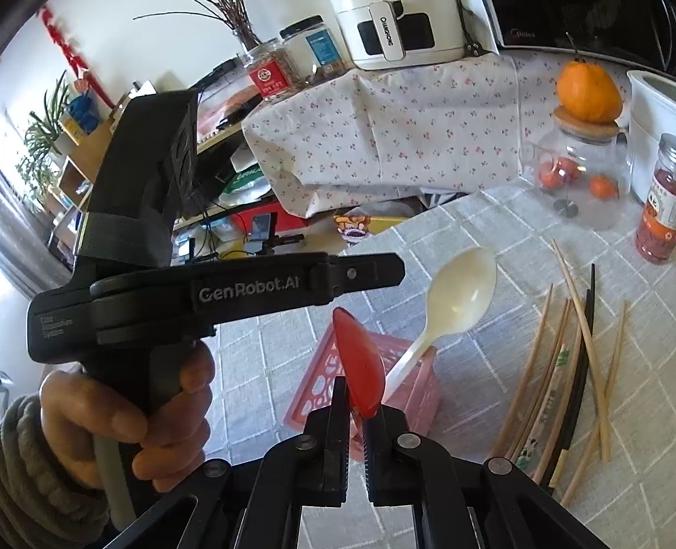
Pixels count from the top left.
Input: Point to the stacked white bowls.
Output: No stacked white bowls in view, so I can't say.
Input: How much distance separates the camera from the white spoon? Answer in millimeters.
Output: 151mm
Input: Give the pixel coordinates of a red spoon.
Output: (359, 361)
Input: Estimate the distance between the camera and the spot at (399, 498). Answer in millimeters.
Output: 62mm
